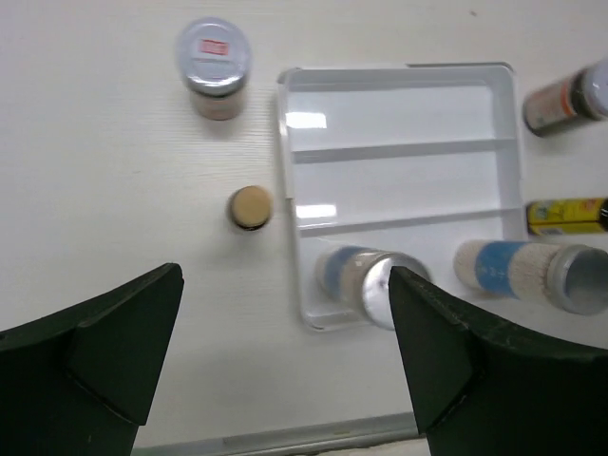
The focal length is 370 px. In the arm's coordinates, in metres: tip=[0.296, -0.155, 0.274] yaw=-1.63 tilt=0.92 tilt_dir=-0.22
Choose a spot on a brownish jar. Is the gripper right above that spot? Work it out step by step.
Brownish jar: pixel (217, 66)
Where the gripper would land: (245, 252)
Error right in the picture ≈ -0.030 m
Error up in the picture ≈ 0.158 m
Picture right, in the arm's axes = (cos(yaw), sin(yaw)) = (cos(-1.63), sin(-1.63)) = (-0.059, -0.998)
Picture up, in the arm's axes = (-sin(yaw), cos(yaw)) = (0.998, -0.059)
Move = error right × picture right + error up × picture up = -0.030 × (-0.059, -0.998) + 0.158 × (0.998, -0.059) = (0.159, 0.021) m
Goal = tip + move = (0.296, -0.155) + (0.159, 0.021) = (0.455, -0.134) m
Length of the move = √(0.159² + 0.021²) = 0.160 m
Lined up (within 0.02 m)? 0.160 ≥ 0.02, so no
